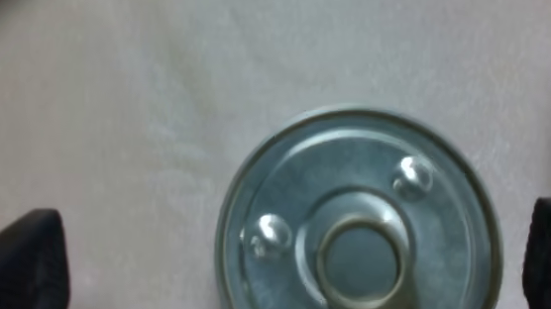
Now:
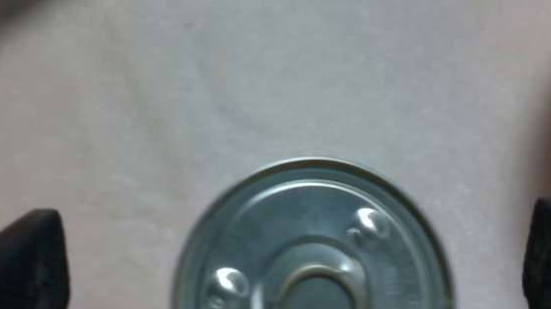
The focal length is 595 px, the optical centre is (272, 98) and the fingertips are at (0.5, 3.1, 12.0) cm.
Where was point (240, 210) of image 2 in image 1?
[282, 159]
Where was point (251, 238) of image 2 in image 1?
[293, 186]
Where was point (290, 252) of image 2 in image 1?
[333, 201]
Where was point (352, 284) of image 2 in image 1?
[396, 235]
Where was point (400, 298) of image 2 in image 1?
[445, 250]
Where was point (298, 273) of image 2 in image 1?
[341, 223]
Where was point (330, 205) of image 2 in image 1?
[373, 155]
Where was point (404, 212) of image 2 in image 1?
[449, 163]
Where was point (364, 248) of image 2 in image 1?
[407, 198]
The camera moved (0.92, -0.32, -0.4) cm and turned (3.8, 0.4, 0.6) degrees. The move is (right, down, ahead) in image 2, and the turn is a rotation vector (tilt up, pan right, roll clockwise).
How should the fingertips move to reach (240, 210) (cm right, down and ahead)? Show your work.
Match in image 1: (282, 159)
Lens distortion: small
With the camera's turn undone = (282, 159) rotated by (-3.8, -0.4, -0.6) degrees = (279, 199)
Shift in x = 279 − 240 = 39 px
Pixels from centre = 279 − 272 = 7 px
Depth = (focal length × move right − pixels from centre × move ahead) / shift = (595 × 0.92 − 7 × (-0.4)) / 39 = (547.4 − (-2.8)) / 39 = 550.2 / 39 = 14.1 cm
Right of the camera = (x − centre x) × depth / focal length = (240 − 272) × 14.1 / 595 = -0.8 cm
Down from the camera = (y − centre y) × depth / focal length = (210 − 98) × 14.1 / 595 = 2.7 cm
From the fingertips = (right, down, depth) − fingertips = (-0.8, 2.7, 14.1) − (0.5, 3.1, 12.0) = (-1.3, -0.4, 2.1) cm
Between the fingers? no
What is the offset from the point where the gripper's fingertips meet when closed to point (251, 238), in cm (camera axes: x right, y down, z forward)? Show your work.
Match in image 1: (293, 186)
Lens distortion: small
With the camera's turn undone = (293, 186) rotated by (-3.8, -0.4, -0.6) degrees = (290, 227)
Shift in x = 290 − 251 = 39 px
Pixels from centre = 290 − 272 = 18 px
Depth = (focal length × move right − pixels from centre × move ahead) / shift = (595 × 0.92 − 18 × (-0.4)) / 39 = (547.4 − (-7.2)) / 39 = 554.6 / 39 = 14.2 cm
Right of the camera = (x − centre x) × depth / focal length = (251 − 272) × 14.2 / 595 = -0.5 cm
Down from the camera = (y − centre y) × depth / focal length = (238 − 98) × 14.2 / 595 = 3.3 cm
From the fingertips = (right, down, depth) − fingertips = (-0.5, 3.3, 14.2) − (0.5, 3.1, 12.0) = (-1.0, 0.2, 2.2) cm
Between the fingers? no
